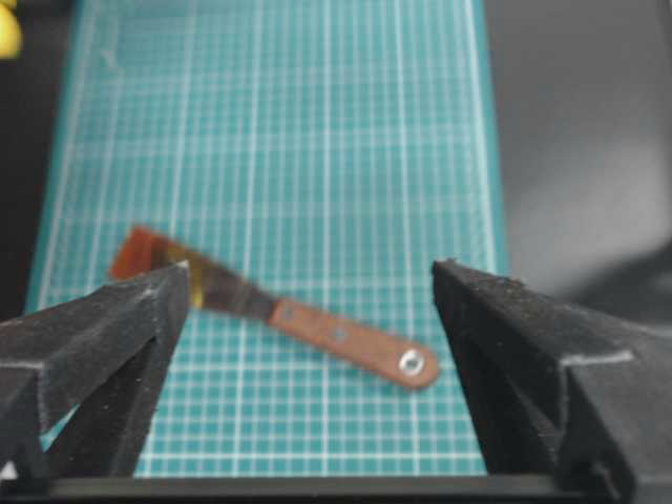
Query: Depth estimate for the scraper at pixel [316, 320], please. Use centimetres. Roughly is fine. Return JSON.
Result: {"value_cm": 40}
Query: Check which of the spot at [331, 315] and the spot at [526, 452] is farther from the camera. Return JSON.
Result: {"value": "spot at [331, 315]"}
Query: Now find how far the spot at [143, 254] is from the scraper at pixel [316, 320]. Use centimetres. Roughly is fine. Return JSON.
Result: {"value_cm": 12}
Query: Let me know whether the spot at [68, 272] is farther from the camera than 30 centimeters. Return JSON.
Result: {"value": true}
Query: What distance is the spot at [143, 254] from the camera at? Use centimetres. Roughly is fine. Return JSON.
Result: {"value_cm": 43}
